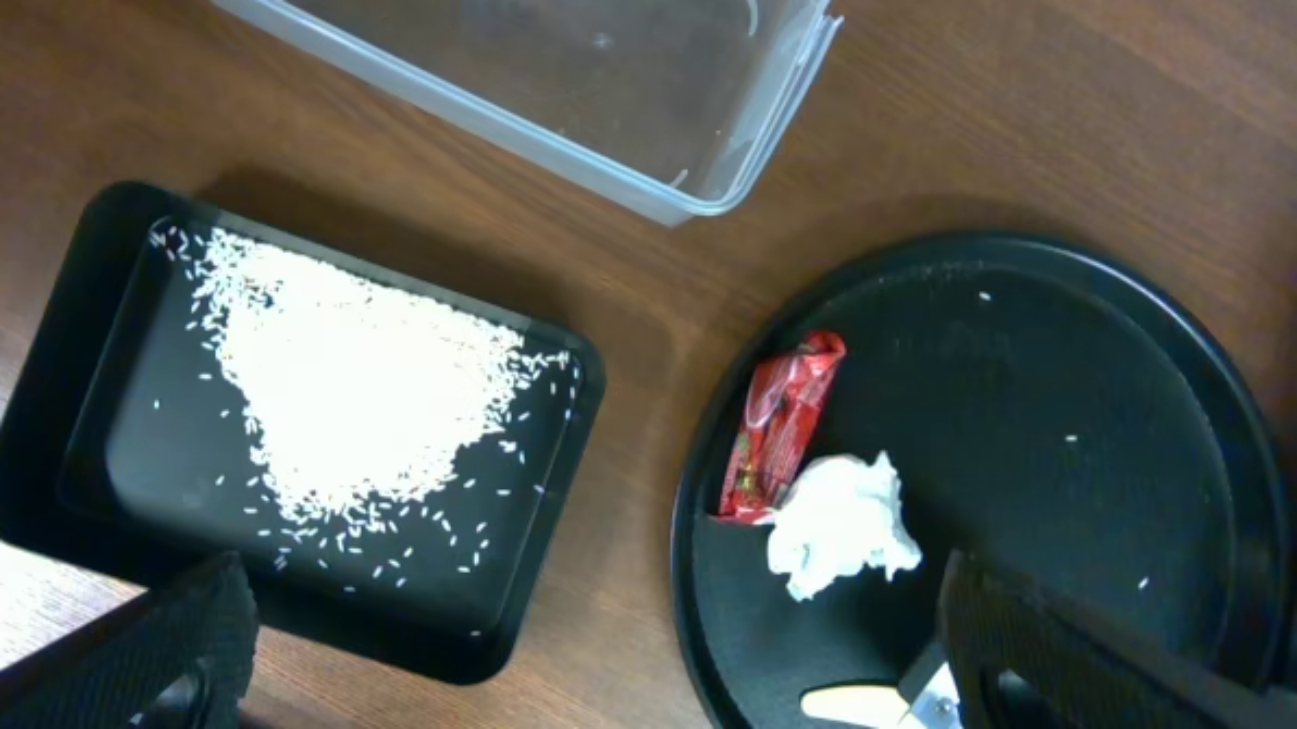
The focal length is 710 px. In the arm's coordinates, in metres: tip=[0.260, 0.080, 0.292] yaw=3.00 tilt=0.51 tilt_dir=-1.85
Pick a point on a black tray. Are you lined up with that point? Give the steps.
Black tray: at (101, 497)
Going straight down, the gripper lands at: (559, 428)
Gap right in the picture ≈ -0.242 m
Gap up in the picture ≈ -0.038 m
Picture right, in the arm's axes = (cos(yaw), sin(yaw)) = (cos(3.00), sin(3.00)) = (-0.990, 0.141)
Picture up, in the arm's axes = (-sin(yaw), cos(yaw)) = (-0.141, -0.990)
Move = gap right × picture right + gap up × picture up = -0.242 × (-0.990, 0.141) + (-0.038) × (-0.141, -0.990) = (0.245, 0.003) m
Target = tip + move = (0.260, 0.080) + (0.245, 0.003) = (0.505, 0.083) m
Length of the move = √(0.245² + 0.003²) = 0.245 m
Lined up (within 0.02 m)? 0.245 ≥ 0.02, so no
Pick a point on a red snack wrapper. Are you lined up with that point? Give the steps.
Red snack wrapper: at (791, 381)
Going straight down, the gripper lands at: (559, 428)
Gap right in the picture ≈ 0.120 m
Gap up in the picture ≈ 0.026 m
Picture right, in the arm's axes = (cos(yaw), sin(yaw)) = (cos(3.00), sin(3.00)) = (-0.990, 0.141)
Picture up, in the arm's axes = (-sin(yaw), cos(yaw)) = (-0.141, -0.990)
Move = gap right × picture right + gap up × picture up = 0.120 × (-0.990, 0.141) + 0.026 × (-0.141, -0.990) = (-0.122, -0.009) m
Target = tip + move = (0.260, 0.080) + (-0.122, -0.009) = (0.138, 0.071) m
Length of the move = √((-0.122)² + (-0.009)²) = 0.122 m
Lined up (within 0.02 m)? 0.122 ≥ 0.02, so no
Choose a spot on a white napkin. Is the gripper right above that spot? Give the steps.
White napkin: at (841, 534)
Going straight down, the gripper lands at: (559, 428)
Gap right in the picture ≈ 0.148 m
Gap up in the picture ≈ -0.054 m
Picture right, in the arm's axes = (cos(yaw), sin(yaw)) = (cos(3.00), sin(3.00)) = (-0.990, 0.141)
Picture up, in the arm's axes = (-sin(yaw), cos(yaw)) = (-0.141, -0.990)
Move = gap right × picture right + gap up × picture up = 0.148 × (-0.990, 0.141) + (-0.054) × (-0.141, -0.990) = (-0.139, 0.074) m
Target = tip + move = (0.260, 0.080) + (-0.139, 0.074) = (0.121, 0.154) m
Length of the move = √((-0.139)² + 0.074²) = 0.157 m
Lined up (within 0.02 m)? 0.157 ≥ 0.02, so no
